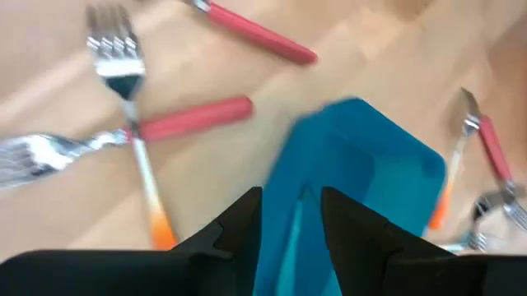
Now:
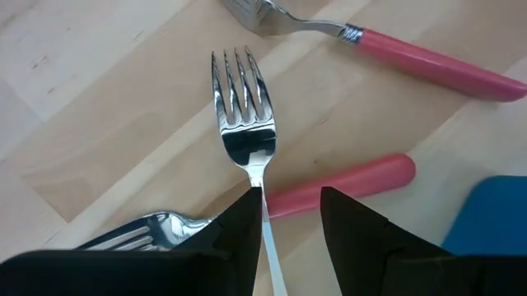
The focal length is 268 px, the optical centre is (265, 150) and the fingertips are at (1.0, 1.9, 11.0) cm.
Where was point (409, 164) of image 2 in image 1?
[250, 104]
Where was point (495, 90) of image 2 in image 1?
[302, 57]
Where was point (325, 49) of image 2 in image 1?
[185, 15]
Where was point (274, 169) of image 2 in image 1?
[146, 102]
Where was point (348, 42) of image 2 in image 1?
[201, 11]
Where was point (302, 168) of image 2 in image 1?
[169, 103]
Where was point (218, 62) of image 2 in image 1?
[93, 13]
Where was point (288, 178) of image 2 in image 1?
[159, 109]
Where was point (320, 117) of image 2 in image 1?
[183, 66]
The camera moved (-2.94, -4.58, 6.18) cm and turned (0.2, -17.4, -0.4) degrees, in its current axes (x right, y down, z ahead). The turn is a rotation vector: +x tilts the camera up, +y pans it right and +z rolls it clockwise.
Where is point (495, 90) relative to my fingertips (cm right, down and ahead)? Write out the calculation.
In image 1: (302, 57)
Lens distortion: small
With the camera's turn undone = (302, 57) rotated by (-0.2, 17.4, 0.4) degrees = (392, 50)
Shift in x = 392 - 495 = -103 px
Pixels from centre = 392 - 265 = 127 px
Depth = (focal length · move right - pixels from centre · move ahead) / shift = (268 · (-2.94) - 127 · 6.18) / (-103) = (-787.92 - 784.86) / (-103) = -1572.78 / (-103) = 15.3 cm
Right of the camera ≈ 13.3 cm
Down from the camera ≈ -3.5 cm
From the fingertips = (right, down, depth) - fingertips = (13.3, -3.5, 15.3) - (1.0, 1.9, 11.0) = (12.3, -5.4, 4.3) cm
Between the fingers? no
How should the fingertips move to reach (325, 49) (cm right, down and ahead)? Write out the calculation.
In image 1: (185, 15)
Lens distortion: small
With the camera's turn undone = (185, 15) rotated by (-0.2, 17.4, 0.4) degrees = (270, 21)
Shift in x = 270 - 325 = -55 px
Pixels from centre = 270 - 265 = 5 px
Depth = (focal length · move right - pixels from centre · move ahead) / shift = (268 · (-2.94) - 5 · 6.18) / (-55) = (-787.92 - 30.9) / (-55) = -818.82 / (-55) = 14.9 cm
Right of the camera = (x - centre x) · depth / focal length = (325 - 265) · 14.9 / 268 = 3.3 cm
Down from the camera = (y - centre y) · depth / focal length = (49 - 150) · 14.9 / 268 = -5.6 cm
From the fingertips = (right, down, depth) - fingertips = (3.3, -5.6, 14.9) - (1.0, 1.9, 11.0) = (2.3, -7.5, 3.9) cm
Between the fingers? no
